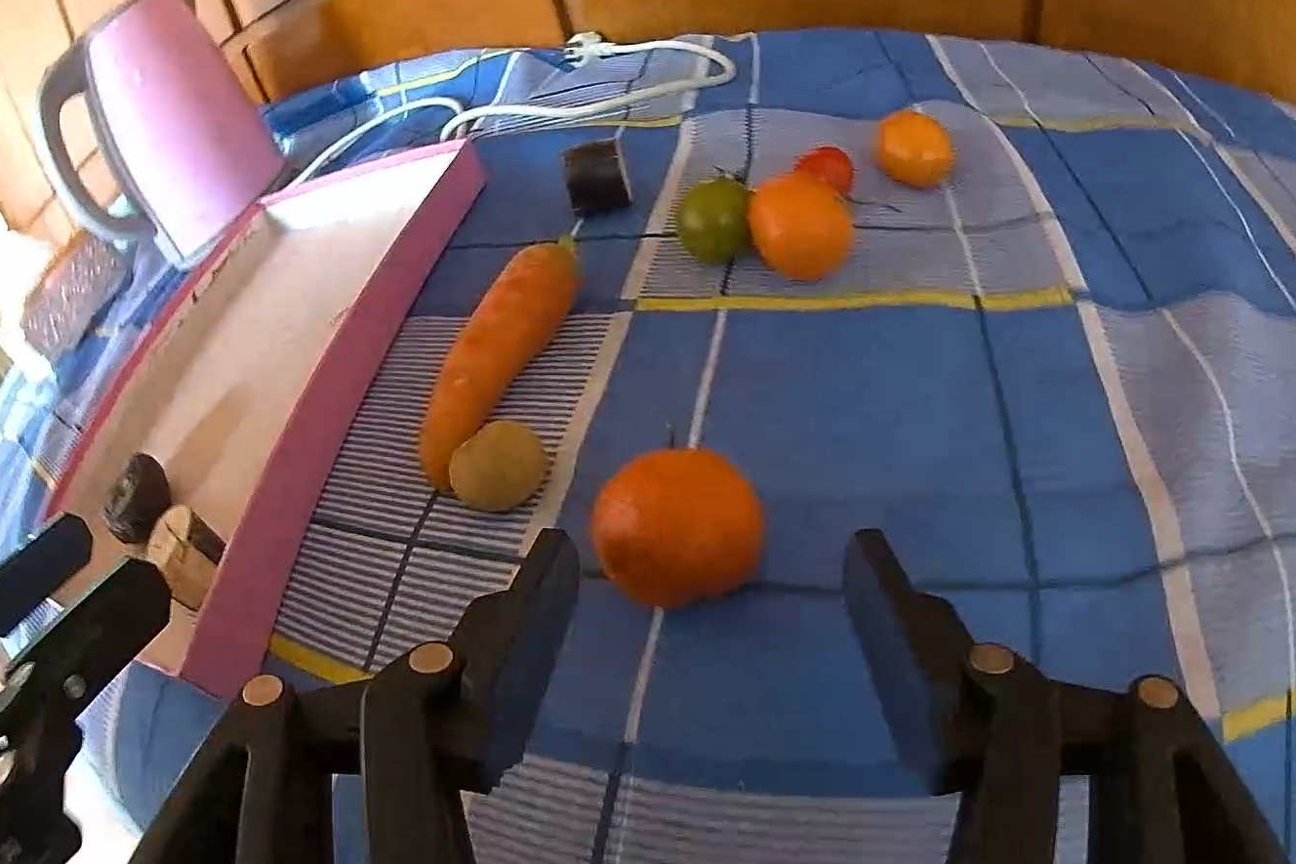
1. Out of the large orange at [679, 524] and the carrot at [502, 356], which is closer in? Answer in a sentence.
The large orange is in front.
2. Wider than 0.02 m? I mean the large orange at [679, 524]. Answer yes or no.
yes
